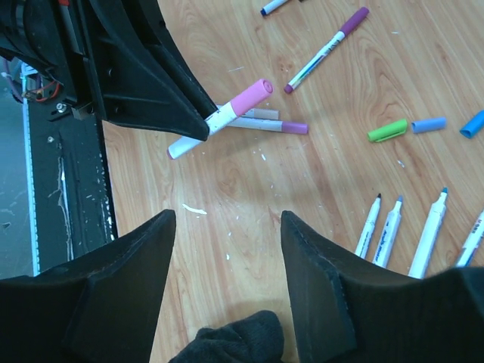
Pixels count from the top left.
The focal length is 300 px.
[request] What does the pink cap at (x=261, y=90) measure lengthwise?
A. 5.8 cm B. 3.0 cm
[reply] B.
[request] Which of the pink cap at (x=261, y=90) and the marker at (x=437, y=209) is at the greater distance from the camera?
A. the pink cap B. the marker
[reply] B.
